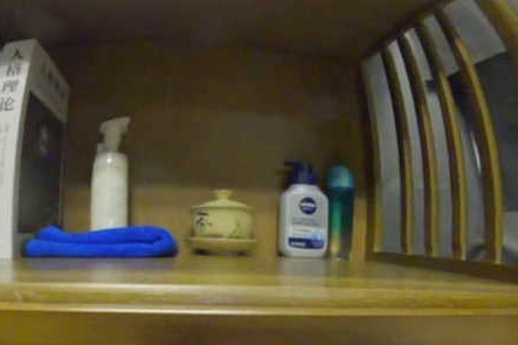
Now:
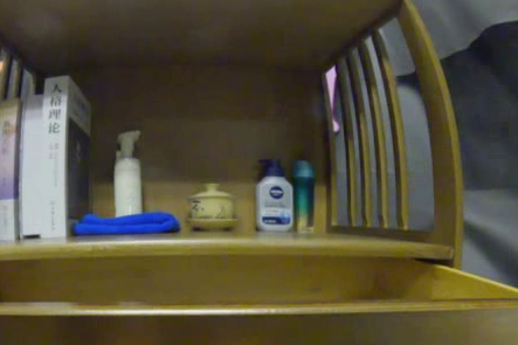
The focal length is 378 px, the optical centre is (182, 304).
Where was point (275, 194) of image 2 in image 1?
[306, 208]
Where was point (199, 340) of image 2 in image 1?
moved
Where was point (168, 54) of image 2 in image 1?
[172, 27]
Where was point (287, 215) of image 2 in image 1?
[320, 237]
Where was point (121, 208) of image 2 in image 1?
[98, 220]
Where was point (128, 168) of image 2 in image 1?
[111, 166]
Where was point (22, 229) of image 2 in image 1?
out of view
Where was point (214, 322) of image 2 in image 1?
moved
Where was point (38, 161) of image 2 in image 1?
out of view
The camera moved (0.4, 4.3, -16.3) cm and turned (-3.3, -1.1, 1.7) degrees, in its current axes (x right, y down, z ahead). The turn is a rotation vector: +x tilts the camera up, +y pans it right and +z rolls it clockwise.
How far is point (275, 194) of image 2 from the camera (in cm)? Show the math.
Match in image 1: (306, 208)
Lens distortion: too large to triangulate
Estimated depth ≈ 58.9 cm
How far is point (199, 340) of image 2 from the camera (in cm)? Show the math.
Match in image 1: it moved, so can't triangulate
Estimated depth ≈ 13.4 cm
